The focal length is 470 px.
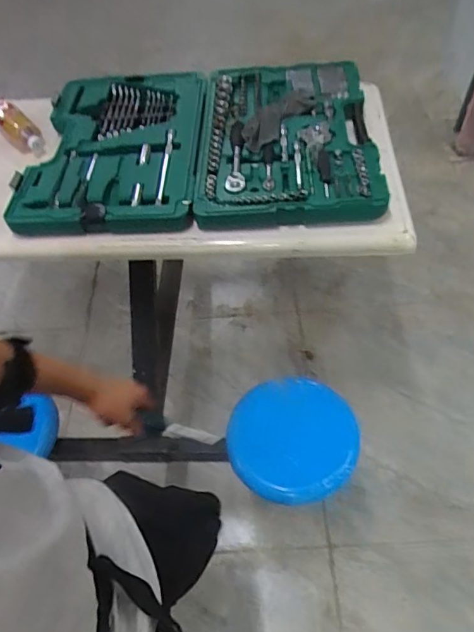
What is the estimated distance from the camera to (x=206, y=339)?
175.7cm

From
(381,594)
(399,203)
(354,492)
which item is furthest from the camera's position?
(354,492)

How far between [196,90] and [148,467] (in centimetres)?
94.3

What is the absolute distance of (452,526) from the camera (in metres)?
1.29

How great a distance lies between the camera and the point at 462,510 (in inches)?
51.67

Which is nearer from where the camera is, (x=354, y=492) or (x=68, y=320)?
(x=354, y=492)

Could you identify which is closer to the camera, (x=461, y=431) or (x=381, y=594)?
(x=381, y=594)

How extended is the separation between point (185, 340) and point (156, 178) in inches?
30.92

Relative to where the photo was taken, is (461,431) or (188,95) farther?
(461,431)

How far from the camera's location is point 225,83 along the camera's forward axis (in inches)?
46.98

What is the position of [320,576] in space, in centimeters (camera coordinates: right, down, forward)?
(21.5, 67.4, 123.3)

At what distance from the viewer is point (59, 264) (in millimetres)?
1956

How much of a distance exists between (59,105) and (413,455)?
141.0cm

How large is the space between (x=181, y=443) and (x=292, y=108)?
0.82 m

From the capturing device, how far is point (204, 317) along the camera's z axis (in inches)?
70.91

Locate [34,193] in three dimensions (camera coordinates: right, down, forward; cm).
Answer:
(-43.6, -26.5, 101.2)

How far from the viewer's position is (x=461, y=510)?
51.65 inches

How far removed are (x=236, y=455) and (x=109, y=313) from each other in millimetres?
1038

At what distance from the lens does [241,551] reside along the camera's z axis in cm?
129.0

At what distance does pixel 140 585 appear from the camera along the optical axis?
1.567 feet

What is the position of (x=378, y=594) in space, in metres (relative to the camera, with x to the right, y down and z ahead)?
(0.360, 0.706, 1.211)

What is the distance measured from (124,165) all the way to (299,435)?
71.5 centimetres

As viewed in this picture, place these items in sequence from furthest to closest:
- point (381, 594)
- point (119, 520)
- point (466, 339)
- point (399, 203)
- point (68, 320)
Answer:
1. point (68, 320)
2. point (466, 339)
3. point (381, 594)
4. point (399, 203)
5. point (119, 520)
